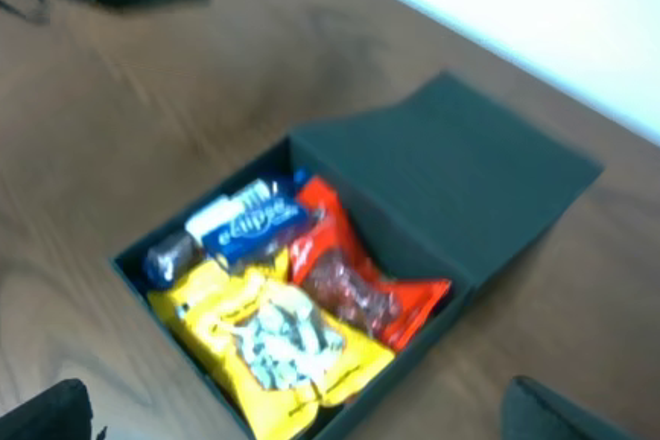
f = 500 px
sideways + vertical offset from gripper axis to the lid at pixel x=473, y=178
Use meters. 0.169 to the right, then 0.070 down
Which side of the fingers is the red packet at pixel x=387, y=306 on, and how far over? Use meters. 0.068 to the right
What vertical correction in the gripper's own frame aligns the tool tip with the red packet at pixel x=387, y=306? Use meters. 0.119 down
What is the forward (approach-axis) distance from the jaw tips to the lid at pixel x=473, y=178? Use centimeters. 36.9
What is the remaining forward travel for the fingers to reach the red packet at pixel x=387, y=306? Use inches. 8.9
